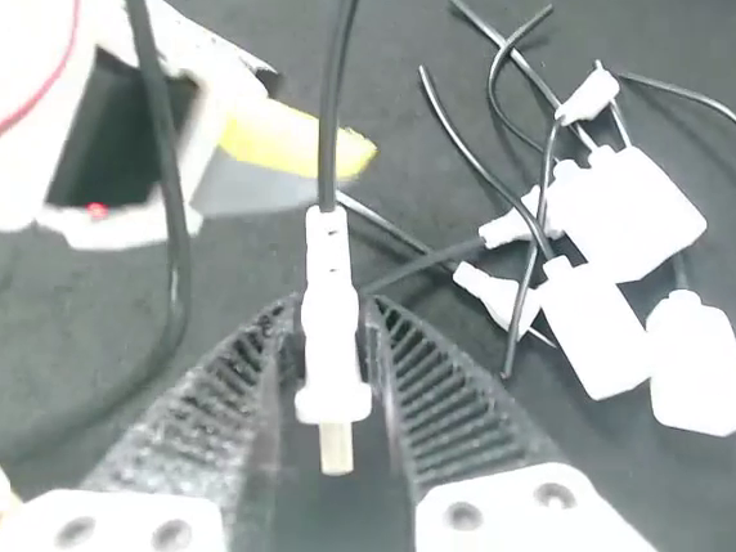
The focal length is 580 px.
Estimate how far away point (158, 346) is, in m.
0.26
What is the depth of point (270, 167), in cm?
15.1
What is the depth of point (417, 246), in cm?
27.4
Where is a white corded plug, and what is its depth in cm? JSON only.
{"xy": [699, 391], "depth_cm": 22.4}
